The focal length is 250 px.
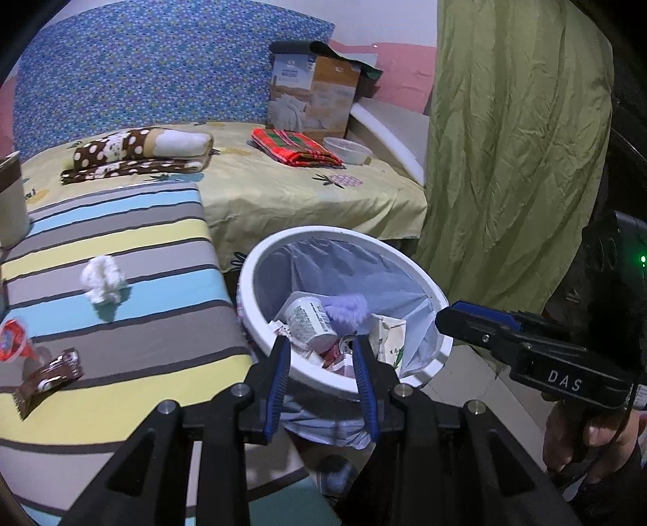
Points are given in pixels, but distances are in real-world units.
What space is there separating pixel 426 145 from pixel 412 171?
0.449 ft

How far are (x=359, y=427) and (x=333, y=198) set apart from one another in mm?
585

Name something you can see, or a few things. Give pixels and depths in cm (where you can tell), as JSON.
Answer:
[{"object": "brown snack wrapper", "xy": [47, 374]}, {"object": "crumpled white tissue", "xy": [103, 279]}, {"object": "striped table", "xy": [162, 344], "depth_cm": 16.2}, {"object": "dropped yogurt cup", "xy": [309, 322], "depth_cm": 29.3}, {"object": "white round bin", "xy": [429, 291], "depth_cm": 30.4}]

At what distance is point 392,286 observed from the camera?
34.6 cm

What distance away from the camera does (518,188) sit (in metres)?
0.600

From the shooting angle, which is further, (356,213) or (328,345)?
(356,213)

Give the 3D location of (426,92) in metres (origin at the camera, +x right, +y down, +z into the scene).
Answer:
(0.495, -0.873, 0.848)

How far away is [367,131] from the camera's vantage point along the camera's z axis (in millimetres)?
1121

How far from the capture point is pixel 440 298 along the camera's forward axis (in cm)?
28.9

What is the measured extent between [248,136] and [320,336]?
1098 mm

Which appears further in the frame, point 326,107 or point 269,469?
point 326,107

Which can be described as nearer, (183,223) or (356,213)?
(183,223)

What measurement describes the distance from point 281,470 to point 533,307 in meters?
1.082

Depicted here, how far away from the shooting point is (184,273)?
22.3 centimetres

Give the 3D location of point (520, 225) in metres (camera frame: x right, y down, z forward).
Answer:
(0.735, -0.195, 0.686)

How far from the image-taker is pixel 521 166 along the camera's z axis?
1.835 feet

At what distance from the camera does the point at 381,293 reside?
1.160 feet

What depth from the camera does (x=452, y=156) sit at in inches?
31.25
